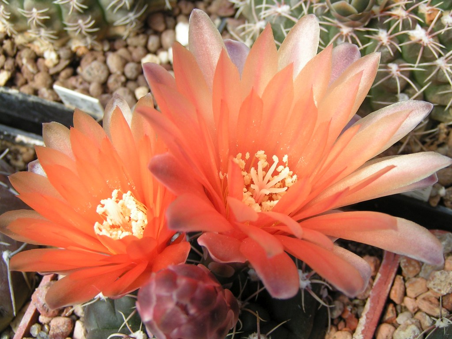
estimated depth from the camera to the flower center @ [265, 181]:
5.3 inches
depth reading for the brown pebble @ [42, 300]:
6.5 inches
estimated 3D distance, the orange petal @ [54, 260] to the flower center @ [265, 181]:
1.7 inches
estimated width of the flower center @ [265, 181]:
0.5 inches
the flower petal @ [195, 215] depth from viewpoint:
4.3 inches
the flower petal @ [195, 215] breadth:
0.2 inches
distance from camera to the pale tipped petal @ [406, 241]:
4.6 inches
